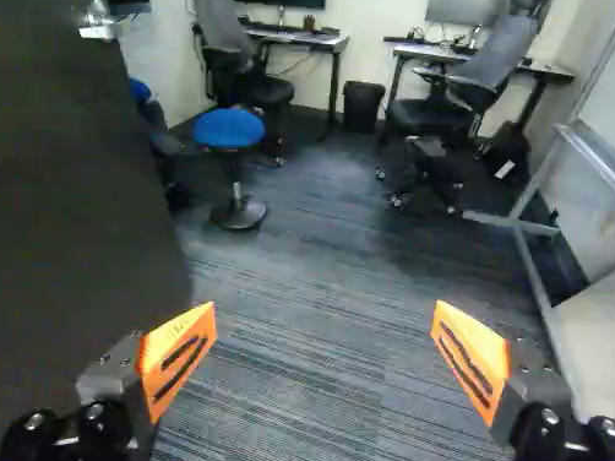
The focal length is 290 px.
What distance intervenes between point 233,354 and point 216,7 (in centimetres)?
199.4

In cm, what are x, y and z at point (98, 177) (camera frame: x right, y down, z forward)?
(-44.4, -11.3, 63.9)

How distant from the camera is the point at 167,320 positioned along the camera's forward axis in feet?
3.31

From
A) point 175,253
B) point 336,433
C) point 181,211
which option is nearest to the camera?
point 336,433

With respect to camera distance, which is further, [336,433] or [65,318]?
[336,433]

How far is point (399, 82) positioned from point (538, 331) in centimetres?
228.0

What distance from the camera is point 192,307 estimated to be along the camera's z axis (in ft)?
4.10

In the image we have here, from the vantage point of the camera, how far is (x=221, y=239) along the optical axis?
5.161 ft

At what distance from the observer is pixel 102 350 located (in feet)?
2.13

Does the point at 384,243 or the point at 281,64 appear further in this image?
the point at 281,64

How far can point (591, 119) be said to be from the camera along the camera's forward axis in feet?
4.07

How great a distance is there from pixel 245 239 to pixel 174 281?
0.55 meters

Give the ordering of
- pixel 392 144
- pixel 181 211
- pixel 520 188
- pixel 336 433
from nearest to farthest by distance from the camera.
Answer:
pixel 336 433
pixel 181 211
pixel 520 188
pixel 392 144

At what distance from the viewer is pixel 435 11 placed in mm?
2167

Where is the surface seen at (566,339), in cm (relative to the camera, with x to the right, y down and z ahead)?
(106.3, 44.5, 113.4)

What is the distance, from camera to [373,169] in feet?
7.38

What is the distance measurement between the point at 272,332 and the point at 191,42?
2425mm

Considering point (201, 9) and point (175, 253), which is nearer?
point (175, 253)

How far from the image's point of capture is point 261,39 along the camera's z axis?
2.09 m

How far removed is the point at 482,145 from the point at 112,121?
2851 mm

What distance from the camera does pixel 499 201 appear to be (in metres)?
2.01

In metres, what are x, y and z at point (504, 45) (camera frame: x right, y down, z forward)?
(1.012, -0.950, 1.491)

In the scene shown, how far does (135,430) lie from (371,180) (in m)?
2.12
